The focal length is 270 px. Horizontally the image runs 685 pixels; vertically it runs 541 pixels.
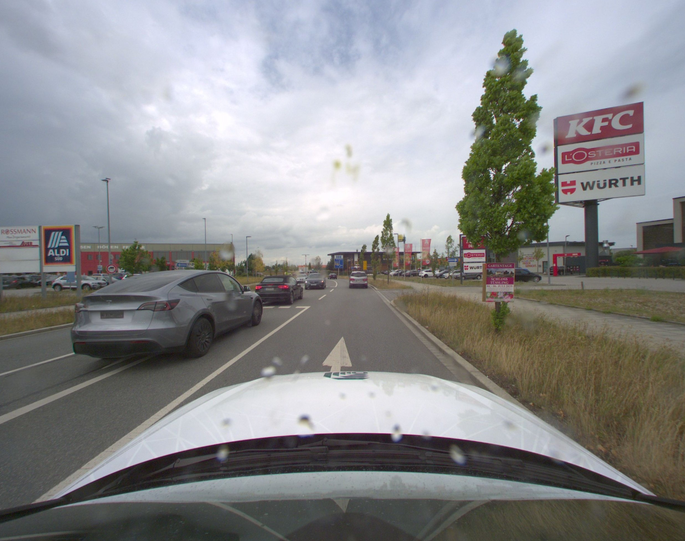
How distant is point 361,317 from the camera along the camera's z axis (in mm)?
8978

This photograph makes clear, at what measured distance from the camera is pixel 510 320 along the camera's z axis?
282 inches

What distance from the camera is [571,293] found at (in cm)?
1368

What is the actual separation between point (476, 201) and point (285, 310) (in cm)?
805

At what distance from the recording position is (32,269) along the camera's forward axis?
53.3 ft

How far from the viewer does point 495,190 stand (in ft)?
19.4

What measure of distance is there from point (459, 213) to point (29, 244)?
2389 centimetres

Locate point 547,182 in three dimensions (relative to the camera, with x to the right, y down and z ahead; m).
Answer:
(4.16, -1.76, 5.49)

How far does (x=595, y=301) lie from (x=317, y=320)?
11513 millimetres

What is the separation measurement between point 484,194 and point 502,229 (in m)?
1.04

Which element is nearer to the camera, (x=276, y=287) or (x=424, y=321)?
(x=424, y=321)

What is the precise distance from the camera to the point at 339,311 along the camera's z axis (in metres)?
10.3

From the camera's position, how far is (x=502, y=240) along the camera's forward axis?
5.59m

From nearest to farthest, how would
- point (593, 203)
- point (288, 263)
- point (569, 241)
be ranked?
point (593, 203) < point (569, 241) < point (288, 263)

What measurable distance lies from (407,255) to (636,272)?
28.5m

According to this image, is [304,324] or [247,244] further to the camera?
[247,244]

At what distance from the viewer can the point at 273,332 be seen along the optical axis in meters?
6.90

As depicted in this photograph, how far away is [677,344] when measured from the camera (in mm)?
4872

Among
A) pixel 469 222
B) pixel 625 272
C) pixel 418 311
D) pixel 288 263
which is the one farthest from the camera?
pixel 288 263

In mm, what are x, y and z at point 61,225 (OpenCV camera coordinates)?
(-16831, -2626, 16051)

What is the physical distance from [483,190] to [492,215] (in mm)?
614

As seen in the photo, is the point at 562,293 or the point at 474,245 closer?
the point at 474,245

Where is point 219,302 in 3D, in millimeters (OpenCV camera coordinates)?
(-2617, 685, 5726)
